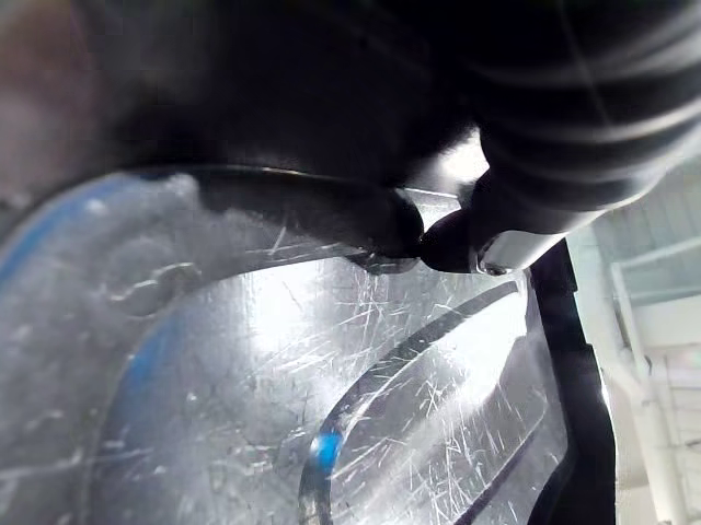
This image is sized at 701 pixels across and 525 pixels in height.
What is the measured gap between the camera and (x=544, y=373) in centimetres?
20.0

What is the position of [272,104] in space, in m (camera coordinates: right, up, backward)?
(-0.017, 0.033, -0.065)

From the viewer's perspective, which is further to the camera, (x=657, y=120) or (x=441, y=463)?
(x=441, y=463)

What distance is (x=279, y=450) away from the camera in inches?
3.19

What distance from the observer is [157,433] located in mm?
66

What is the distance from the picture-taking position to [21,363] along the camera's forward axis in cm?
5.5

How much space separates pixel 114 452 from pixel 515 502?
161 millimetres

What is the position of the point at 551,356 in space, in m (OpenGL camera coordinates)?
(0.129, -0.055, -0.220)

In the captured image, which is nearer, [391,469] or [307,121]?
[307,121]

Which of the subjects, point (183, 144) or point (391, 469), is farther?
point (391, 469)

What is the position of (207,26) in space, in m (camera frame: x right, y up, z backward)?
(-0.022, 0.037, -0.050)

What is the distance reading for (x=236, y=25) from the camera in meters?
0.050

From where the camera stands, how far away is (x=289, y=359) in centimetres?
8.4

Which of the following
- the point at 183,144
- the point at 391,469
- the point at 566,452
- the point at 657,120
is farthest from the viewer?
the point at 566,452

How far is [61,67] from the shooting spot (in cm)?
4.9

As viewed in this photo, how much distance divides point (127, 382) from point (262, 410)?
0.029 metres

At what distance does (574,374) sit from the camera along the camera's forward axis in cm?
22.8

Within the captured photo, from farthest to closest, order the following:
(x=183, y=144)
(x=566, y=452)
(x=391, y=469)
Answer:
(x=566, y=452)
(x=391, y=469)
(x=183, y=144)

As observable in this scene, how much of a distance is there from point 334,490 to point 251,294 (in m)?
0.057

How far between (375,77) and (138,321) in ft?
0.216

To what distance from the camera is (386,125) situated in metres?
0.075

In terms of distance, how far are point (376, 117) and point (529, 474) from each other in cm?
18.1

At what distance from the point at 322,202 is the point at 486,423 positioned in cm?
11.8
